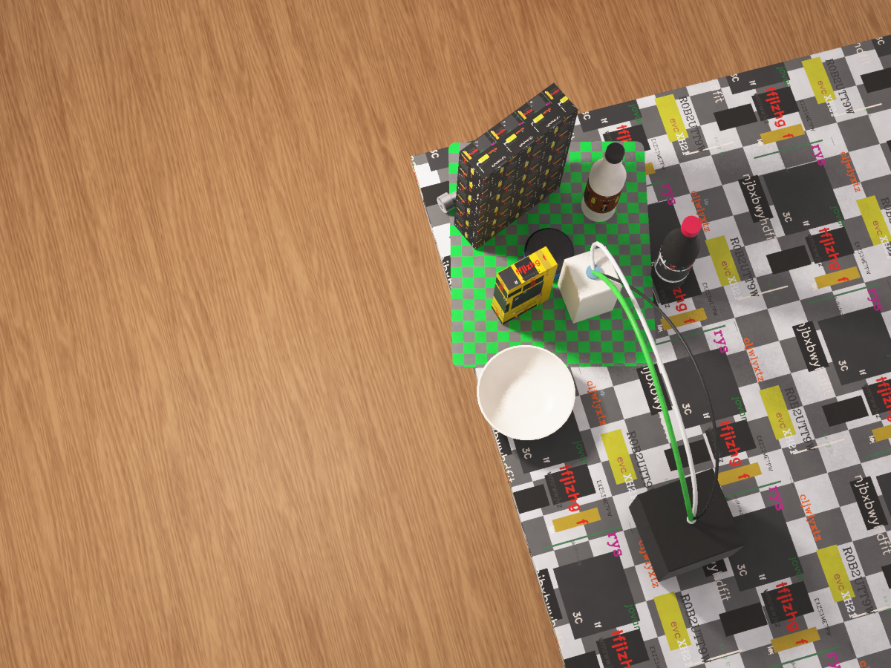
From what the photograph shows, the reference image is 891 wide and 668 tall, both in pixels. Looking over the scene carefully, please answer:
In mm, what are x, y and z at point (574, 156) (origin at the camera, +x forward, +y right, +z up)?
(2683, 226, 311)

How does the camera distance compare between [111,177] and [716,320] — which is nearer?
[716,320]

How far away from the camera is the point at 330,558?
11.048 feet

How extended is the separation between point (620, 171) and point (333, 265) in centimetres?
121.7

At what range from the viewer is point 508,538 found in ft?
11.12

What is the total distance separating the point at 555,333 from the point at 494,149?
386mm

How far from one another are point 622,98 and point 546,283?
4.389 ft

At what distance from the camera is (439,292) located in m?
3.56

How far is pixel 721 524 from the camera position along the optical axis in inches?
93.87

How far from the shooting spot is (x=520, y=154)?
7.723 ft

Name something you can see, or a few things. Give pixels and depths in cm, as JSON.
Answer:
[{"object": "box", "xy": [523, 285], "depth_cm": 243.6}]

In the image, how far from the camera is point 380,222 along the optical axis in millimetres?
3607

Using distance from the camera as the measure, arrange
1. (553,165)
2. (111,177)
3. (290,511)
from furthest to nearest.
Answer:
(111,177)
(290,511)
(553,165)

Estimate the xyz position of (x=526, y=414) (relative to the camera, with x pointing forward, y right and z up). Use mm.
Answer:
(2538, 134, -134)

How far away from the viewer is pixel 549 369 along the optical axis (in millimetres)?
2542

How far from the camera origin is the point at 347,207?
3.62 metres

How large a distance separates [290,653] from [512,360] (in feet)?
3.59

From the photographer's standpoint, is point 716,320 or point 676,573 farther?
point 716,320
